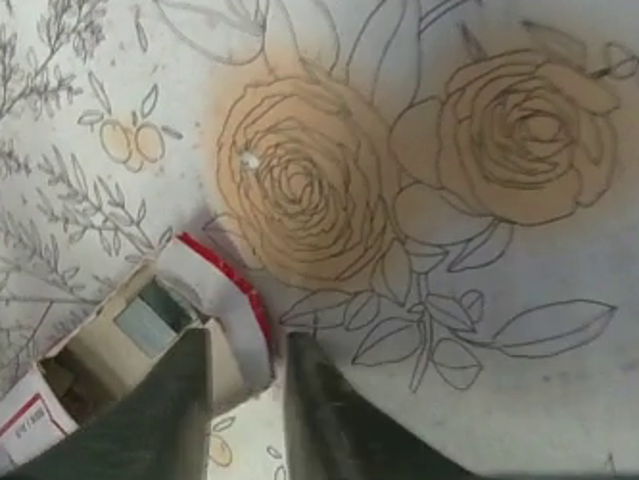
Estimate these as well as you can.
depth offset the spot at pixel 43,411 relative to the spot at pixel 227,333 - 26 mm
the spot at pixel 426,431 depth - 141 mm
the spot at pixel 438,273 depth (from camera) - 128 mm
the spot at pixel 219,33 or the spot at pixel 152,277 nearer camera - The spot at pixel 219,33
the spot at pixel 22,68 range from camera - 169 mm
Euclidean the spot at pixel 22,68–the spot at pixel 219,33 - 61 mm
